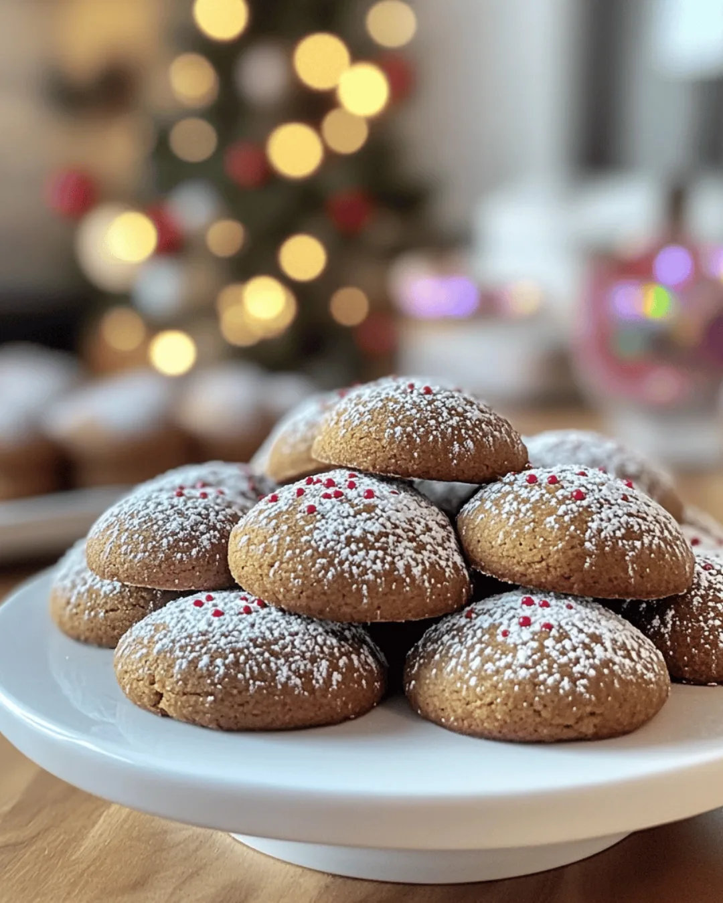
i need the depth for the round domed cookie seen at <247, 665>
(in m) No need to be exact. 0.36 metres
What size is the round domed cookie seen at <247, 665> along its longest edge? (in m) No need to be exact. 0.06 metres
